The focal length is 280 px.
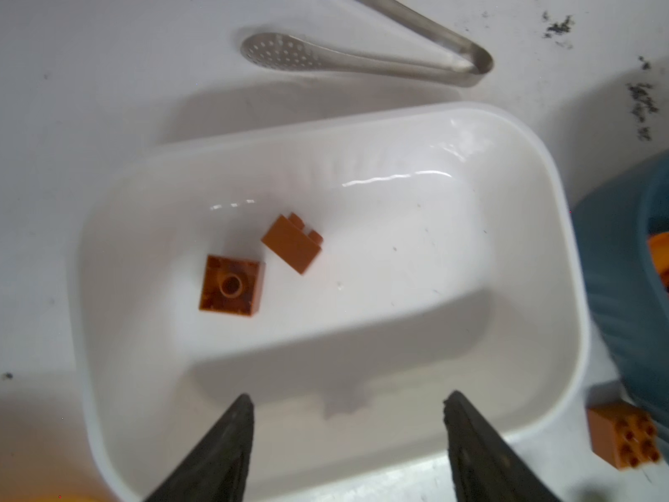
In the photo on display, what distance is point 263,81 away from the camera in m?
0.20

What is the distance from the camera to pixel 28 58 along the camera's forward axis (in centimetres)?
20.1

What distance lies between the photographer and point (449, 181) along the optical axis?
0.20m

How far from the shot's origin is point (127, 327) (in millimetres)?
153

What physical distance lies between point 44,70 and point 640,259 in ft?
1.27

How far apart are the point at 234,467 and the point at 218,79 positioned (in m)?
0.22

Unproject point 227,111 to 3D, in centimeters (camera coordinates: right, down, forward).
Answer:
(-7.6, -9.3, 20.4)

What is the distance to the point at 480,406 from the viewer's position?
0.16 m

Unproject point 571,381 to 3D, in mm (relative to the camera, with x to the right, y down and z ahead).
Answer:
(122, 62, 140)

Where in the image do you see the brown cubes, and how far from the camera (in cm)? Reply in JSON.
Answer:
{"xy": [231, 285], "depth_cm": 17.6}

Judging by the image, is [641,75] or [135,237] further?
[641,75]

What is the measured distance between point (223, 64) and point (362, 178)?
0.416ft

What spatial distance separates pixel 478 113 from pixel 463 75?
8.2 centimetres

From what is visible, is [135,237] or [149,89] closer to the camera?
[135,237]

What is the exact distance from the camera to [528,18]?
0.710 feet

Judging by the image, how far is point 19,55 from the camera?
201 mm

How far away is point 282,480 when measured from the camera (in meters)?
0.14

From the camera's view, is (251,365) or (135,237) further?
(251,365)
